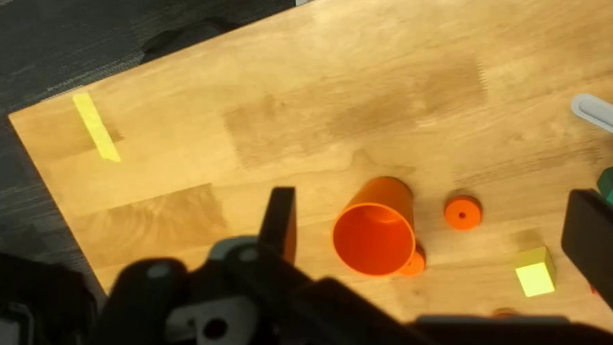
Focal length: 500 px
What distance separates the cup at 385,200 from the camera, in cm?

I'd estimate 45 centimeters.

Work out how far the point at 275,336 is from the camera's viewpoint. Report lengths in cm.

The point at 275,336 sits about 10 centimeters away.

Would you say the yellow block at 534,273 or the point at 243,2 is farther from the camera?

The farther one is the point at 243,2.

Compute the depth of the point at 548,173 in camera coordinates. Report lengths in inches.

Looks like 18 inches.

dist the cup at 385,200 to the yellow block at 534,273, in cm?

Approximately 17 centimeters.

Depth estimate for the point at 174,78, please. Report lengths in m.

Maybe 0.55 meters.

